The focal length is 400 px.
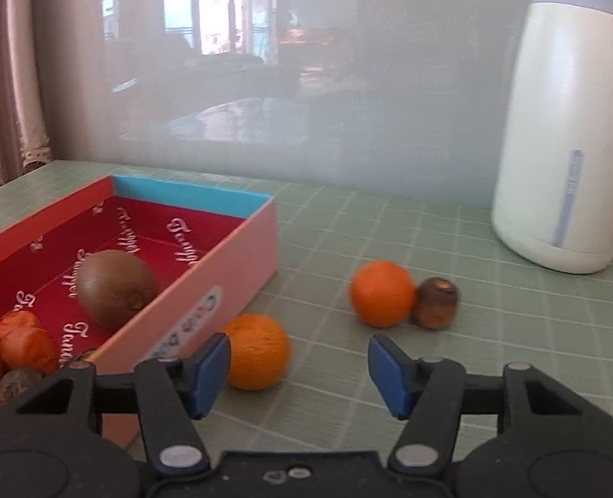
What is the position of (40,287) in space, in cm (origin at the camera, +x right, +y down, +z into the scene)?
(-20.6, 3.0, 26.1)

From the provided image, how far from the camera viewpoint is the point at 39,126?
0.58 metres

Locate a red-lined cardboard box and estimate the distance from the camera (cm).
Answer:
[223,253], 21.1 cm

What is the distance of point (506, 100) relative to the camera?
1.153 feet

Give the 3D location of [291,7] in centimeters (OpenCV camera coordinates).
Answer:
(-1.5, -27.2, 39.3)

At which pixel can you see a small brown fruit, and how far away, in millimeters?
(436,302), 223 millimeters

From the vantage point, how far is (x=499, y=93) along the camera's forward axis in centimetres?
35.1

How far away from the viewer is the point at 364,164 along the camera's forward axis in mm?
446

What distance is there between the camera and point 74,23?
1.685 feet

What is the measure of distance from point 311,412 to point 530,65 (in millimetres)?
283

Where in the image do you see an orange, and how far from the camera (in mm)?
[255,351], 177 mm

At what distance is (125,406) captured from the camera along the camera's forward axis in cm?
8.2

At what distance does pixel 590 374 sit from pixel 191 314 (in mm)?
227

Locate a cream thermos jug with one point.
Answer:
(578, 123)

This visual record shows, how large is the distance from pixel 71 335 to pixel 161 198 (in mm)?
134

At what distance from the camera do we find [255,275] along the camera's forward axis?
25.7 centimetres

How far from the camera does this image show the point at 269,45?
42.6cm

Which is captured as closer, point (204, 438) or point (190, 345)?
point (204, 438)

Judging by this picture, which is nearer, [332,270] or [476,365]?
[476,365]

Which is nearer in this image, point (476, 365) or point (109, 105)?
point (476, 365)

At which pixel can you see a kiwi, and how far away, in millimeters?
[116, 288], 211 millimeters

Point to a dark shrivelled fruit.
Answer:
[14, 384]

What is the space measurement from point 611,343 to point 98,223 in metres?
0.41
